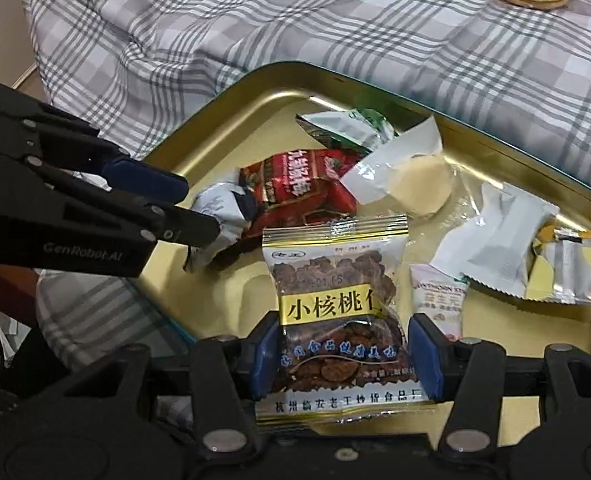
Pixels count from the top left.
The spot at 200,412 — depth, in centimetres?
6.6 centimetres

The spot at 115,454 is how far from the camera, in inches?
2.1 inches

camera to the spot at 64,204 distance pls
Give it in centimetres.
13.4 centimetres

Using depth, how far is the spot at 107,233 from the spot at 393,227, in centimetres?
11.0 centimetres

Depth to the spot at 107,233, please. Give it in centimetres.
14.4 centimetres

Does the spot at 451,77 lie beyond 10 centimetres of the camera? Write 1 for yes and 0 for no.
1

